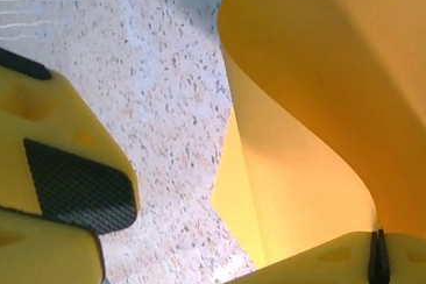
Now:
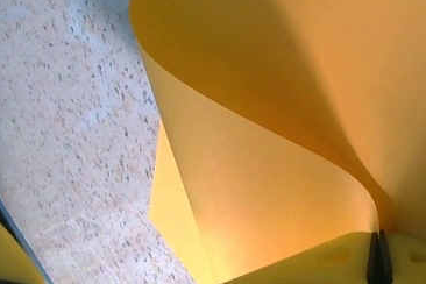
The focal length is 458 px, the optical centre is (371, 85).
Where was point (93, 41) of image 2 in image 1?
[170, 36]
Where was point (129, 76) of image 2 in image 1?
[203, 67]
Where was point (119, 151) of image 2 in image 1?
[185, 139]
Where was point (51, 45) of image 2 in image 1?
[126, 42]
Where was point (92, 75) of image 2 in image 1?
[165, 67]
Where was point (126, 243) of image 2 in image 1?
[184, 229]
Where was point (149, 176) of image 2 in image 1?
[215, 162]
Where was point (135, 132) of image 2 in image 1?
[204, 120]
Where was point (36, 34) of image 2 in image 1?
[112, 31]
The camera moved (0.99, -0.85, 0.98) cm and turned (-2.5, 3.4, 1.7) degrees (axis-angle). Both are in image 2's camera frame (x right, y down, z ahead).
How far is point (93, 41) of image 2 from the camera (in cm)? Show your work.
Match in image 1: (170, 36)
Lens distortion: small
Corrected for the turn = (170, 36) rotated by (2.5, -3.4, -1.7) degrees = (134, 21)
Parallax in x = 134 - 93 = 41 px
Pixels from centre = 134 - 371 = -237 px
Depth = (focal length * move right - pixels from centre * move ahead) / parallax = (458 * 0.99 - (-237) * 0.98) / 41 = (453.42 - (-232.26)) / 41 = 685.68 / 41 = 16.7 cm
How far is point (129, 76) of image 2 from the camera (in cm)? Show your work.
Match in image 1: (203, 67)
Lens distortion: small
Corrected for the turn = (203, 67) rotated by (2.5, -3.4, -1.7) degrees = (170, 52)
Parallax in x = 170 - 129 = 41 px
Pixels from centre = 170 - 371 = -201 px
Depth = (focal length * move right - pixels from centre * move ahead) / parallax = (458 * 0.99 - (-201) * 0.98) / 41 = (453.42 - (-196.98)) / 41 = 650.4 / 41 = 15.9 cm
